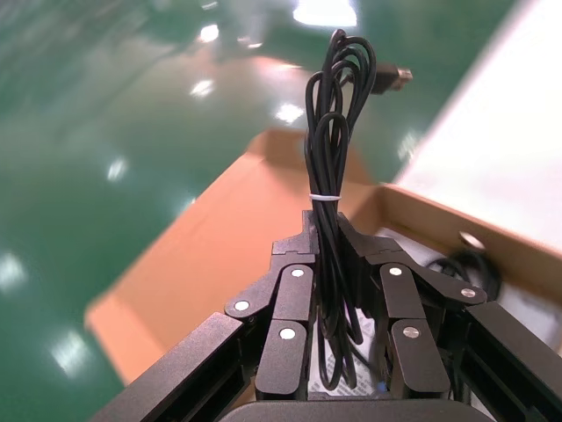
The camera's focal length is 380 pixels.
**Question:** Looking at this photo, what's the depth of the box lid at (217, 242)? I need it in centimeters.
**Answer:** Estimated at 39.6cm.

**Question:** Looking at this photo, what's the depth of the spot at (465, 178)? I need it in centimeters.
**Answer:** Estimated at 38.7cm.

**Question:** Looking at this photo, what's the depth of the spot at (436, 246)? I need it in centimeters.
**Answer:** Estimated at 34.4cm.

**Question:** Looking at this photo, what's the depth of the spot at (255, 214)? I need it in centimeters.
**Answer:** Estimated at 39.7cm.

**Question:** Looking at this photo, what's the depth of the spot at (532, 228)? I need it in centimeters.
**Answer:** Estimated at 33.3cm.

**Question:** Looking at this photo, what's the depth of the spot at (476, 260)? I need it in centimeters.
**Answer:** Estimated at 31.2cm.

